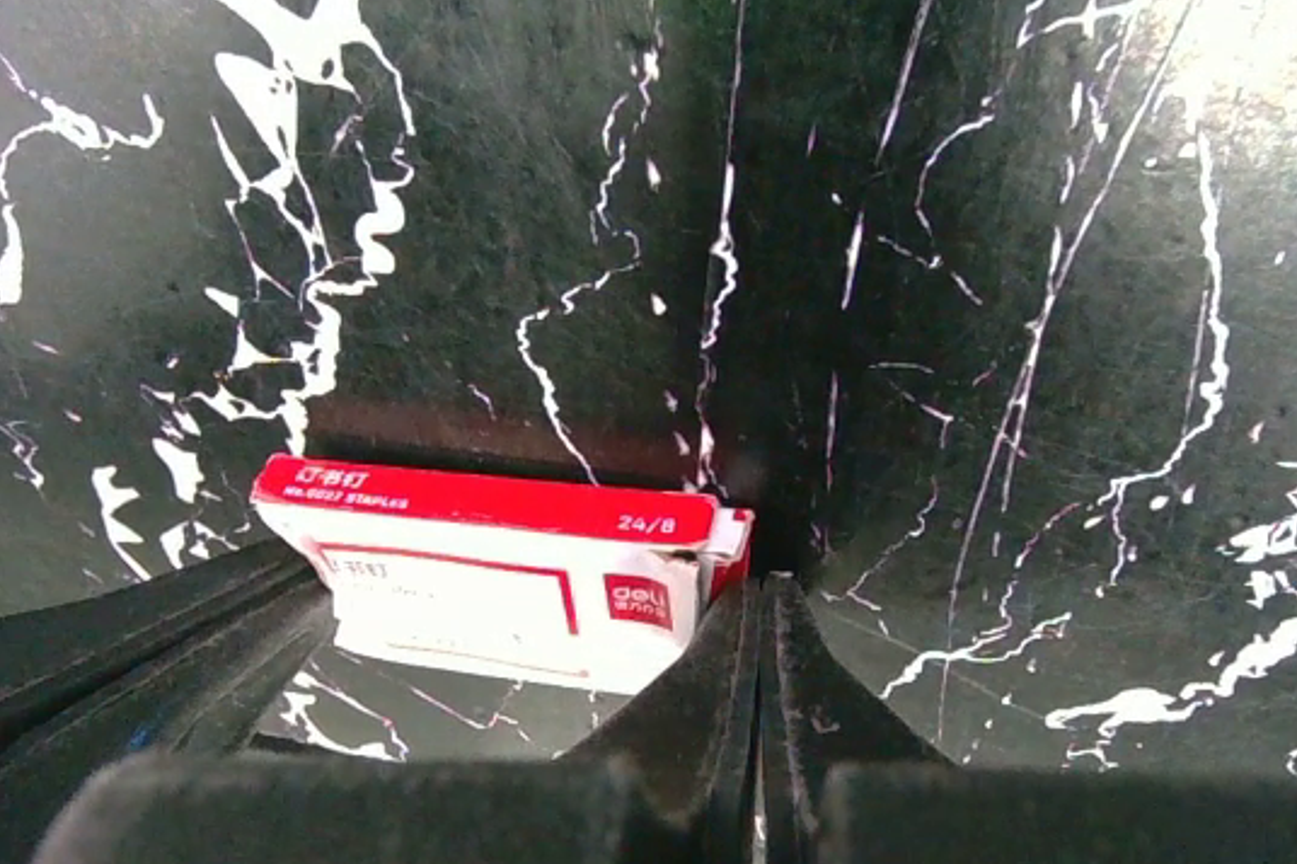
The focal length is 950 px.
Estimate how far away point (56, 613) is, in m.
0.120
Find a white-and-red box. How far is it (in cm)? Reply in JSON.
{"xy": [557, 584], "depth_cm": 13.9}
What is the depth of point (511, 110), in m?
0.102
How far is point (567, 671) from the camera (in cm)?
15.4
